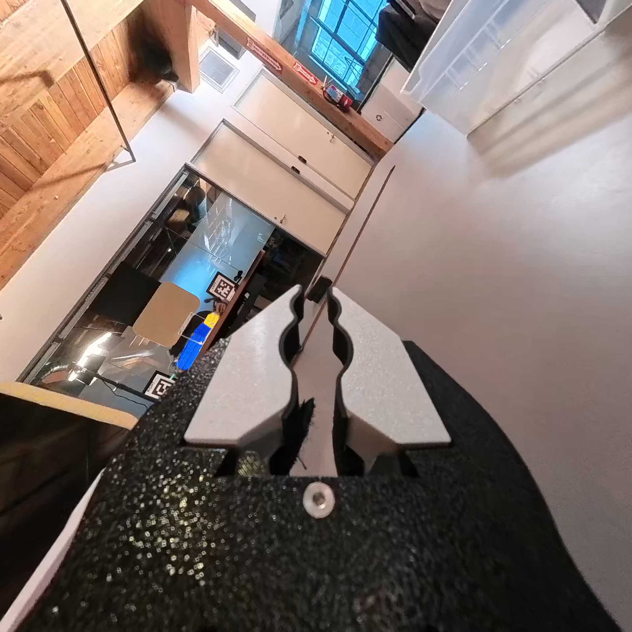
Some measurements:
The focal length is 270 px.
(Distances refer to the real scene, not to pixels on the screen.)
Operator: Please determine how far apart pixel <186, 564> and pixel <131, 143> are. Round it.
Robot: Somewhere around 483 cm.
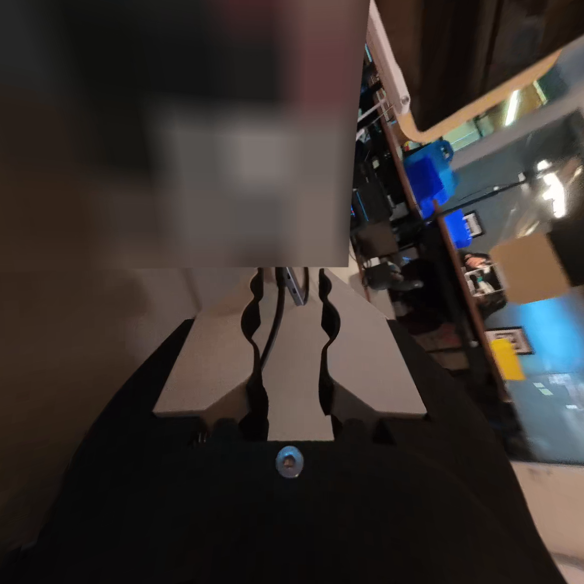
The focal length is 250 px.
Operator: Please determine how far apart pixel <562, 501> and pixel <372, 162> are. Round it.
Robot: Somewhere around 417 cm.
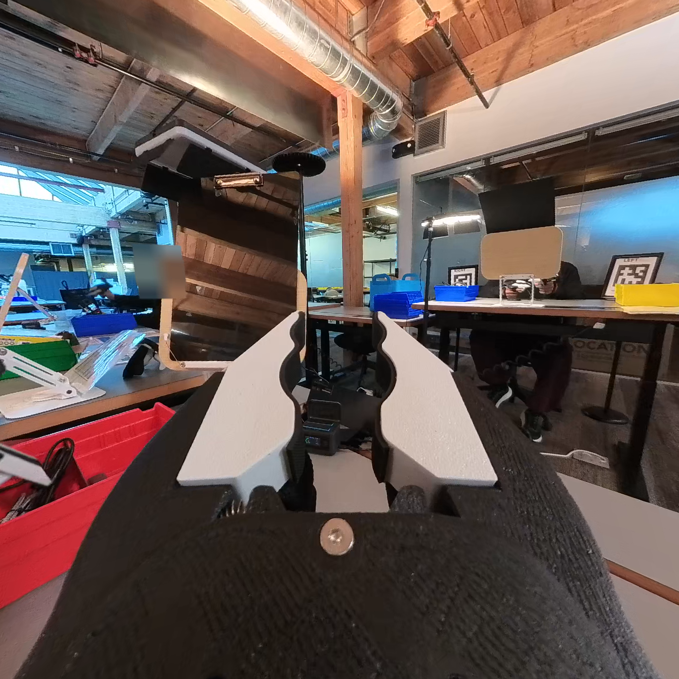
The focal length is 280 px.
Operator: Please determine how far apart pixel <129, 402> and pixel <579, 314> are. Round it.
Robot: Somewhere around 171 cm.
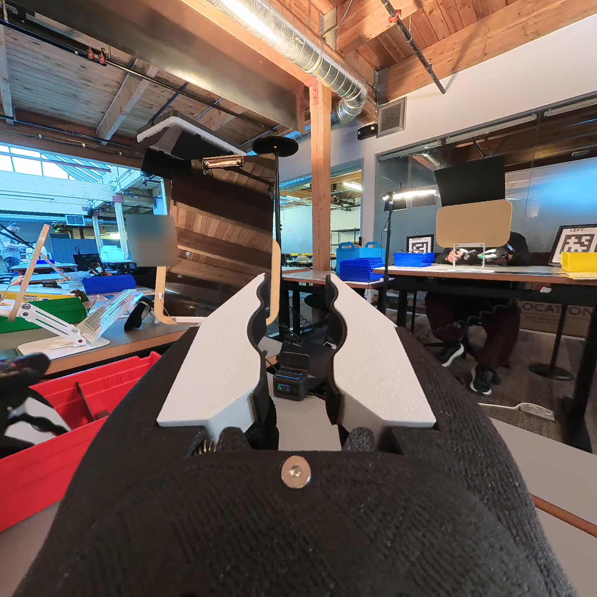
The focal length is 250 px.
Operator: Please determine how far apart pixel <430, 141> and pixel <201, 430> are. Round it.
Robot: Somewhere around 430 cm.
